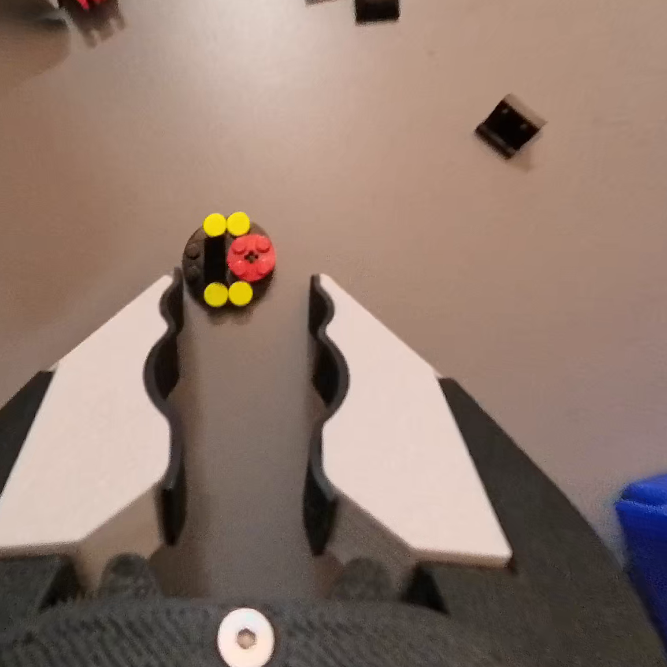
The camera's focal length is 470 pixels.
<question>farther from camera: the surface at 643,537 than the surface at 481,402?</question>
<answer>No</answer>
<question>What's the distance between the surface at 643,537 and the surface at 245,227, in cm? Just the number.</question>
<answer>13.5</answer>
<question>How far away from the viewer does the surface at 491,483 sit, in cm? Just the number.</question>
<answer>7.8</answer>
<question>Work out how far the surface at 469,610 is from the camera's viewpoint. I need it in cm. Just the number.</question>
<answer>6.1</answer>
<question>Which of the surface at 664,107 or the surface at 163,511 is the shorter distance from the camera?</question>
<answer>surface at 163,511</answer>
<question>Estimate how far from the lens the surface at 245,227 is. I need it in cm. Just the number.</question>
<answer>15.4</answer>
